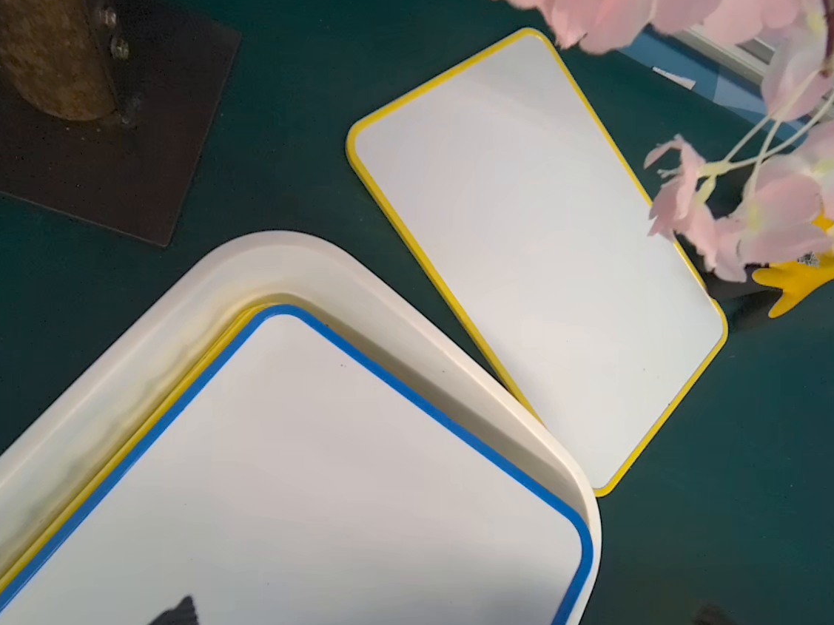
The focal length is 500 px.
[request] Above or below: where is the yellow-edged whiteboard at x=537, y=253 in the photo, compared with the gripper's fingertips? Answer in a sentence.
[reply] In the photo, the yellow-edged whiteboard at x=537, y=253 is above the gripper's fingertips.
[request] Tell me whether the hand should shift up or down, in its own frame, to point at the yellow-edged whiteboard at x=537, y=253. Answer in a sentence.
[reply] In the end effector's frame, pointing straight at the yellow-edged whiteboard at x=537, y=253 requires the gripper to move down.
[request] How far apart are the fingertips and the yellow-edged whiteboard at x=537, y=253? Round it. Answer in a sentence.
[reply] The yellow-edged whiteboard at x=537, y=253 is located 30 cm from the end effector's fingertips.
